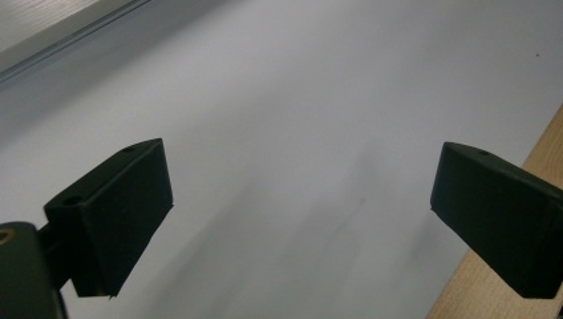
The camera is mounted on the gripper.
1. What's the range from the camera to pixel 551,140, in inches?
about 5.8 in
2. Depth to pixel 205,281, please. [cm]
about 11.4 cm
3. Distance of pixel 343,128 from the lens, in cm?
about 14.9 cm
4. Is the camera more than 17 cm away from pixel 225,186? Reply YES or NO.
NO
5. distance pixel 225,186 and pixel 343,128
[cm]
about 6.6 cm
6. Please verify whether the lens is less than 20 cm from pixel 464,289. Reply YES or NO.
YES
